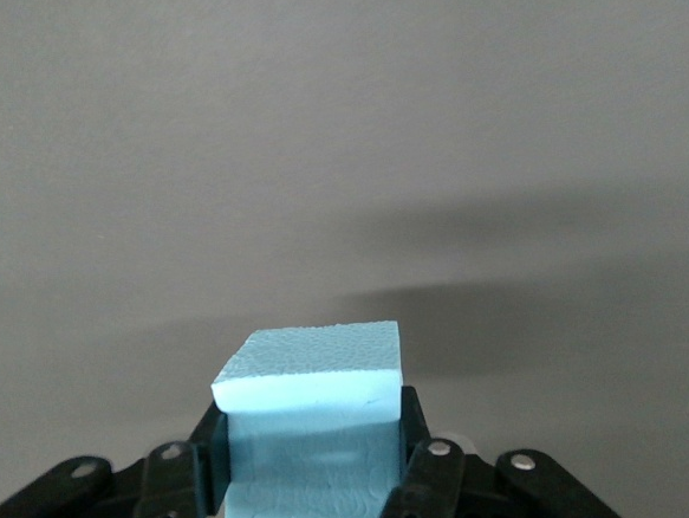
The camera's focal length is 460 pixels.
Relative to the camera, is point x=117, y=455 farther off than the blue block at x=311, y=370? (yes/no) Yes.
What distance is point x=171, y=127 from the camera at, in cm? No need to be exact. 29 centimeters.
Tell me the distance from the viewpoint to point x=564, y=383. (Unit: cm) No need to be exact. 32 centimeters.
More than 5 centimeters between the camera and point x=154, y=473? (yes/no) Yes.
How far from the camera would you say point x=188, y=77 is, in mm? 279 millimeters.
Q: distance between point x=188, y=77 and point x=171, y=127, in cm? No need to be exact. 3 centimeters.
